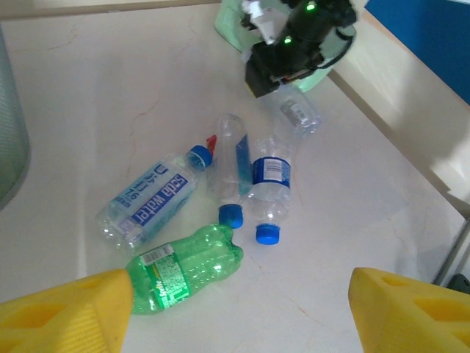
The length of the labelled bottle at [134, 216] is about 15.9 centimetres.
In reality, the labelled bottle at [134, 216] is 5.5 centimetres wide.
